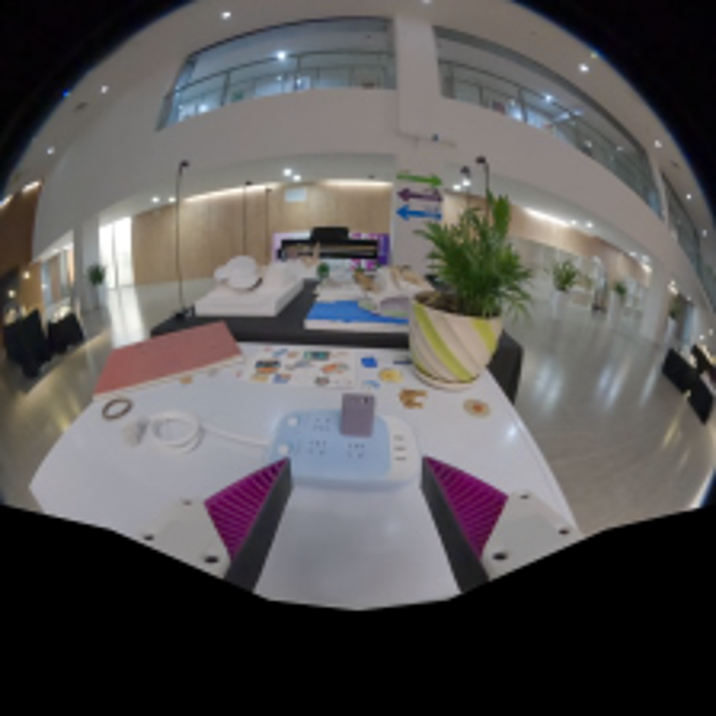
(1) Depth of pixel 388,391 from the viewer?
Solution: 49.1 centimetres
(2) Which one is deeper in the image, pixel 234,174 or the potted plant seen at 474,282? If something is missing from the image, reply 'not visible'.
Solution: pixel 234,174
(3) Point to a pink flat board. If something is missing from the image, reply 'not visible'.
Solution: 161,362
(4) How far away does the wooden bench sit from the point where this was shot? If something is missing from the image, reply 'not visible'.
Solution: not visible
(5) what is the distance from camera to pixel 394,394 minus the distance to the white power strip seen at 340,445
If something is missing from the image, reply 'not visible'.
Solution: 16.5 centimetres
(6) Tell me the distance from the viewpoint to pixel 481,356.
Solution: 44.3 centimetres
